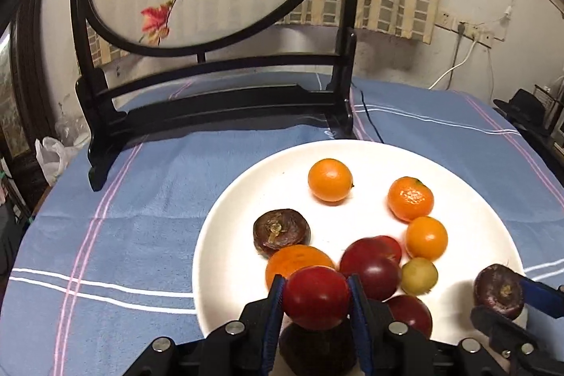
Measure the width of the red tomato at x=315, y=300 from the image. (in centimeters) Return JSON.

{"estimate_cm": 3}

